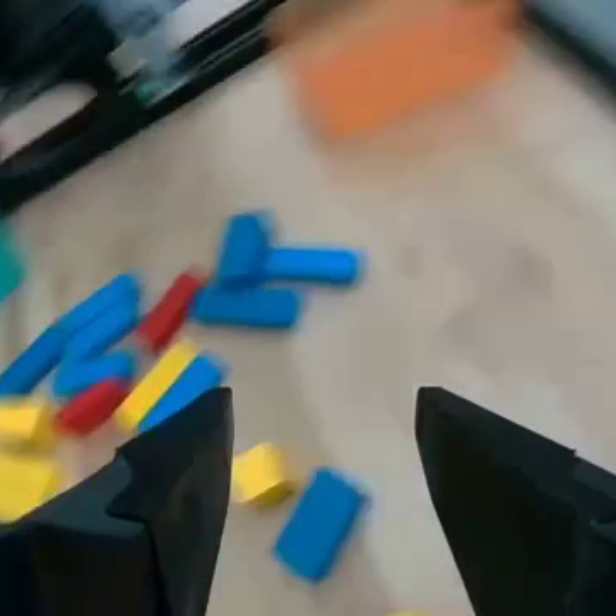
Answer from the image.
Relative to the yellow block at column 151, row 387, the gripper is on the right.
The side of the image the yellow block at column 151, row 387 must move toward to reach the long blue block at column 327, row 266 is the right.
the on-screen vertical direction for getting the long blue block at column 327, row 266 to the yellow block at column 151, row 387 is down
